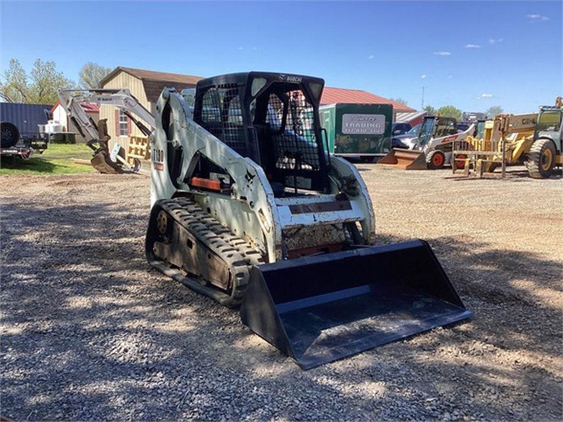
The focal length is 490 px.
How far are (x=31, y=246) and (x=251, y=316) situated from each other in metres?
4.16

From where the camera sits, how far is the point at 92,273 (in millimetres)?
5461

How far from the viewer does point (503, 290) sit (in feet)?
16.6

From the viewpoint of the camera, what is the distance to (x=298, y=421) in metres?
2.80

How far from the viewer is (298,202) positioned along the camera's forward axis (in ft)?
15.2

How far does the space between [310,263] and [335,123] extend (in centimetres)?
1787

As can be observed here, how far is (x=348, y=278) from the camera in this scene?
14.4ft

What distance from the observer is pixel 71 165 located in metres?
18.7

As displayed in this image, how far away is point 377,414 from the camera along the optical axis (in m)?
2.88

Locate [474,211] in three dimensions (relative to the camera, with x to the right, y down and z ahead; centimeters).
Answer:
(380, 1, 971)

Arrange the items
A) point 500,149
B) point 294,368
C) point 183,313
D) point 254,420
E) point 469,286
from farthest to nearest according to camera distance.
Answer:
1. point 500,149
2. point 469,286
3. point 183,313
4. point 294,368
5. point 254,420

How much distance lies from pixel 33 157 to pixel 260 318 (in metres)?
19.0

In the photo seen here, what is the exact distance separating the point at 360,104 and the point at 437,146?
13.6 feet

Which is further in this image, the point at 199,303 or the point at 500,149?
the point at 500,149

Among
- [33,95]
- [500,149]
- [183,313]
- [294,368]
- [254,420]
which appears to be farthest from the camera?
[33,95]

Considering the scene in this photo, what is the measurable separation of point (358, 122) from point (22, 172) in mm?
13275

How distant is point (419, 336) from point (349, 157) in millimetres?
18971

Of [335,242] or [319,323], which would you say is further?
[335,242]

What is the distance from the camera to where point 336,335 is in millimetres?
3801

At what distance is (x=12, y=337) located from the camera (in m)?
3.82

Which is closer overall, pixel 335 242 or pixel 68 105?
pixel 335 242

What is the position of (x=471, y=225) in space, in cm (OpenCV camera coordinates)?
(320, 25, 827)

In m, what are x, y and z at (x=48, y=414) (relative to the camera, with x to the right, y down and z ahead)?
(-1.34, 1.17, 2.83)
